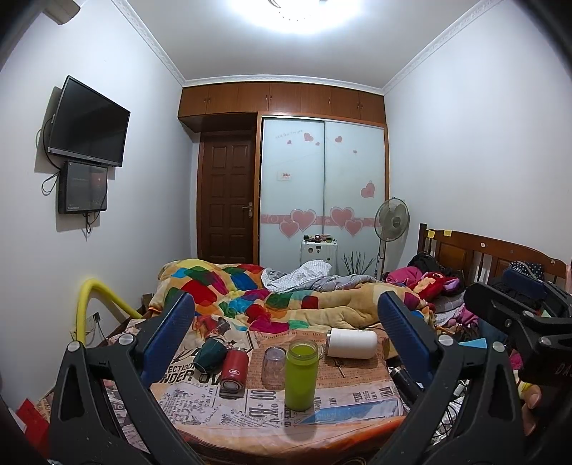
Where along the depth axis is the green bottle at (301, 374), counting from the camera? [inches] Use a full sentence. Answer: The green bottle at (301, 374) sits 13.0 inches from the camera.
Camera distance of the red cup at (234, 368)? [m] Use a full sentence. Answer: The red cup at (234, 368) has a depth from the camera of 0.419 meters.
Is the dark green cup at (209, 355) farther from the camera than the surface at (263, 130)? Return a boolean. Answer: False
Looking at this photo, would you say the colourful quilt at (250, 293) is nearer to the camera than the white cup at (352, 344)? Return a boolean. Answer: False
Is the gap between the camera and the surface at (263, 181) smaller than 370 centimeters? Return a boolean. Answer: True
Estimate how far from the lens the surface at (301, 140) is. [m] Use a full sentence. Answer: The surface at (301, 140) appears at a camera distance of 2.308 meters.
